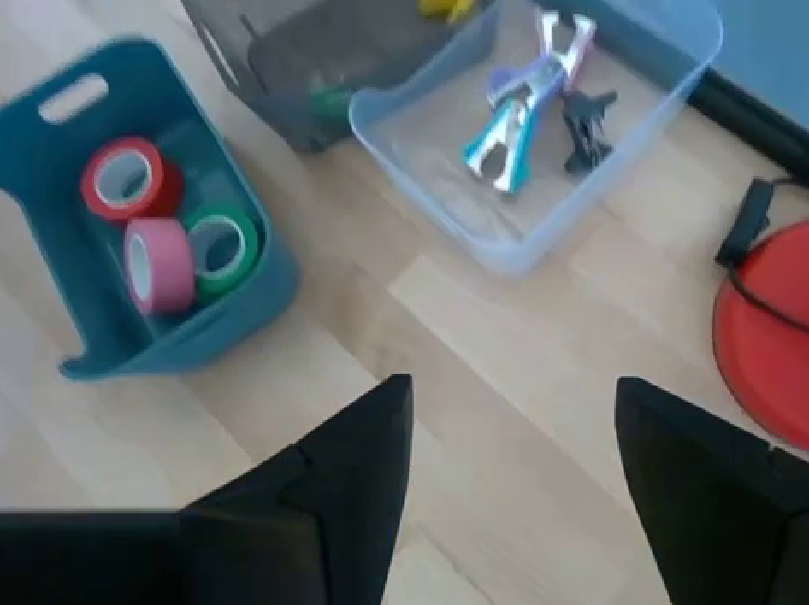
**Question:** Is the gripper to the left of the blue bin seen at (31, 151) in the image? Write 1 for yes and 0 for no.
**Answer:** 0

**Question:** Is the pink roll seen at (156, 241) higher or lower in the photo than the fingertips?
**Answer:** In the photo, the pink roll seen at (156, 241) appears higher than the fingertips.

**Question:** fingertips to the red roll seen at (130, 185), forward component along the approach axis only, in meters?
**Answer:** 0.312 meters or so.

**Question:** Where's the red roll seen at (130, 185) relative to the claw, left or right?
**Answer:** That's left.

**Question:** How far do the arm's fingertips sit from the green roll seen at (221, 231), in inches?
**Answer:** The green roll seen at (221, 231) is 13.6 inches away.

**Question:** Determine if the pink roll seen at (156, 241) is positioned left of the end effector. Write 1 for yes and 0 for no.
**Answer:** 1

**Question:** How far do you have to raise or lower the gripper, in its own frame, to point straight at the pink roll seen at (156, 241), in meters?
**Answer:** The up/down offset of the pink roll seen at (156, 241) from the tool axis, in the gripper frame, is 0.028 meters down.

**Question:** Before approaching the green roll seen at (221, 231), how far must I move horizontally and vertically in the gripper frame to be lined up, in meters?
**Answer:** The sideways and vertical offset from the gripper's axis to the green roll seen at (221, 231) is 0.185 meters to the left and 0.033 meters down.

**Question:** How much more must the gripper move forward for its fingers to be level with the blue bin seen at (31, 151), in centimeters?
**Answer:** About 28.8 centimeters, forward only.

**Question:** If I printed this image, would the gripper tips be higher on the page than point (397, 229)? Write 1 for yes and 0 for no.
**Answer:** 0.

